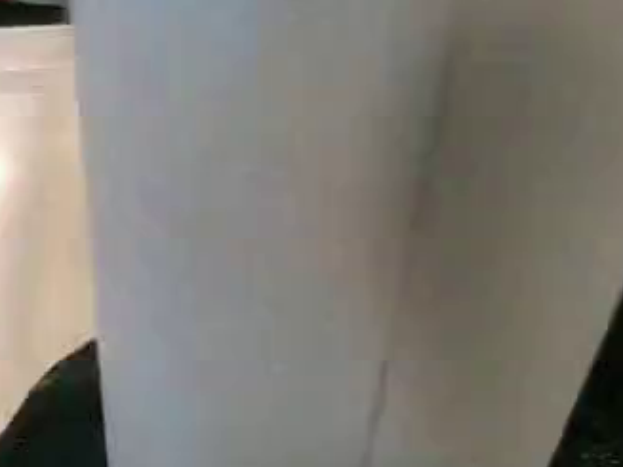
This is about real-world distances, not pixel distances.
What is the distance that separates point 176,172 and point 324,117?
11mm

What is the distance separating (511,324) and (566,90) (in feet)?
0.054

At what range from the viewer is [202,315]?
0.182ft

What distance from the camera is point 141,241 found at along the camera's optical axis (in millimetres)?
55

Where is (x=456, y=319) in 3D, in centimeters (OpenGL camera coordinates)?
(1.0, -0.6, -5.3)

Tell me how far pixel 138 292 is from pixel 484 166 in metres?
0.027

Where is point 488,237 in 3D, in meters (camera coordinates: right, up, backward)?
(0.011, 0.000, -0.051)

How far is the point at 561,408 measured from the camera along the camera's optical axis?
6.2 cm

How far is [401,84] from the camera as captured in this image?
4.6 centimetres

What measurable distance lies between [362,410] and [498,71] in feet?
0.083

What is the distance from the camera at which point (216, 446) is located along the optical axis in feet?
0.195

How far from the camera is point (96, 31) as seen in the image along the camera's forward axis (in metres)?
0.051

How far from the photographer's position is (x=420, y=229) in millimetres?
50

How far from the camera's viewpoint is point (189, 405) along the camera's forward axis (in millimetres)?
59

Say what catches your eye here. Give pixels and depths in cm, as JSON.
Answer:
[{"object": "tube", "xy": [380, 223], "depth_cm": 5.0}]
